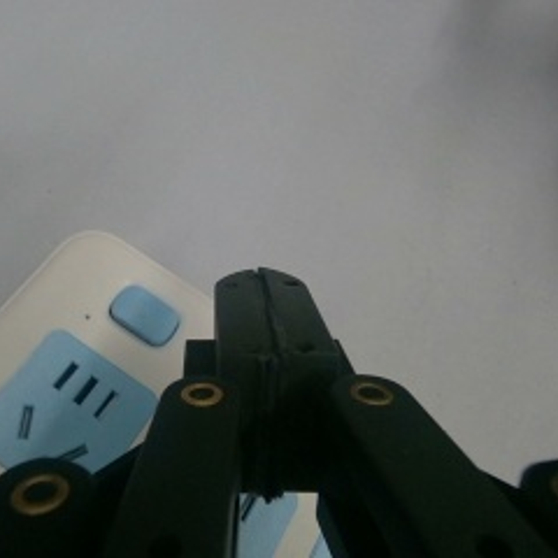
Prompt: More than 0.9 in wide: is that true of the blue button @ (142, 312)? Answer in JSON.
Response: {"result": false}

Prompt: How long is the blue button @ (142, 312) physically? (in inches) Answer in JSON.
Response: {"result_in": 0.7}

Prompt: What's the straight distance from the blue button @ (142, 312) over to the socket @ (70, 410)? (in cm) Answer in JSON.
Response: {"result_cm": 3.2}

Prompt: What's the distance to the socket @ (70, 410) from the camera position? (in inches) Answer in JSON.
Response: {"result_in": 5.0}

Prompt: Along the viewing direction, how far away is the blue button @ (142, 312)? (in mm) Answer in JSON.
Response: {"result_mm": 141}

